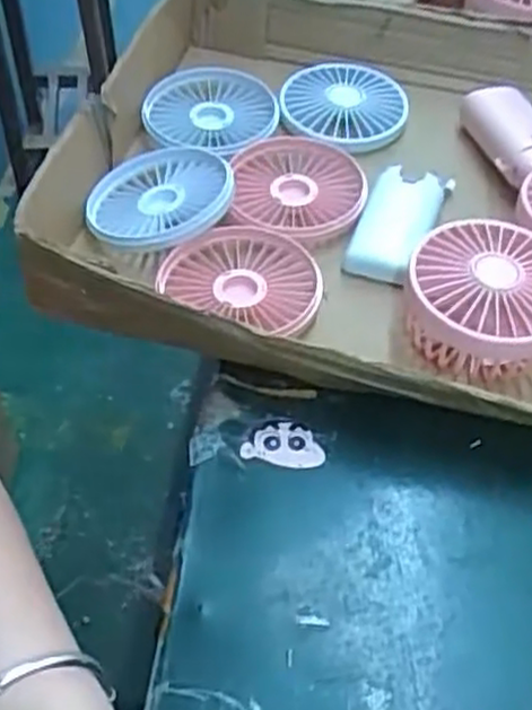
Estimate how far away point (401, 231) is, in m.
0.477
